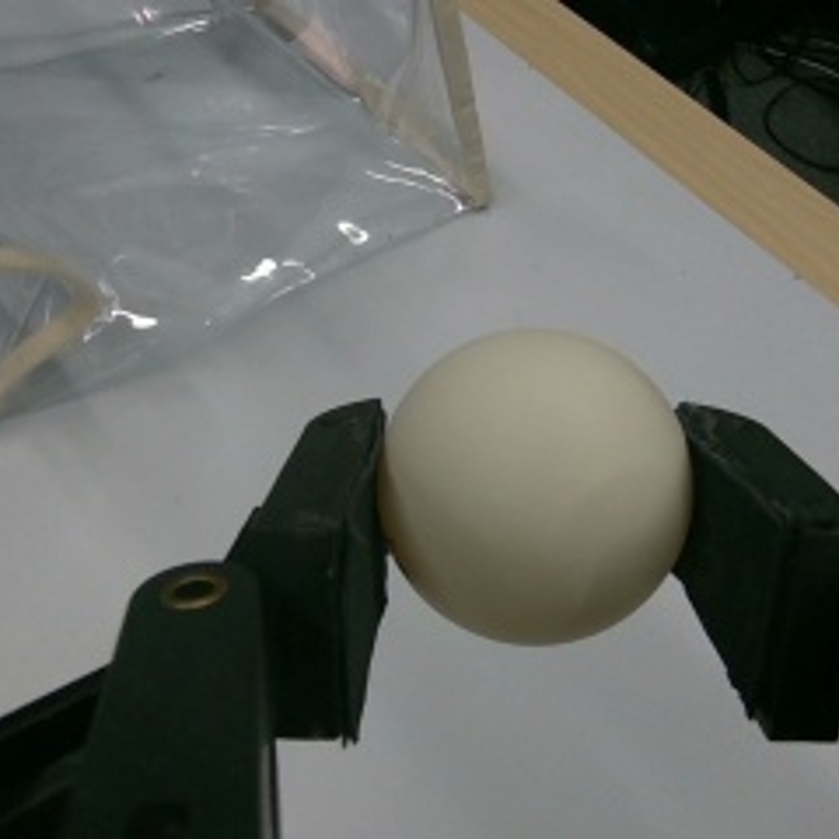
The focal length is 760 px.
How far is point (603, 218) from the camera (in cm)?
37.8
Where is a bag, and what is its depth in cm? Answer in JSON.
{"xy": [78, 169], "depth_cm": 35.0}
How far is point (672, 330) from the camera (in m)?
0.34
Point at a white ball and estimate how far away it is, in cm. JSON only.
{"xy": [536, 484], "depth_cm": 8.0}
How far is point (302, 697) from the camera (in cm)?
7.4
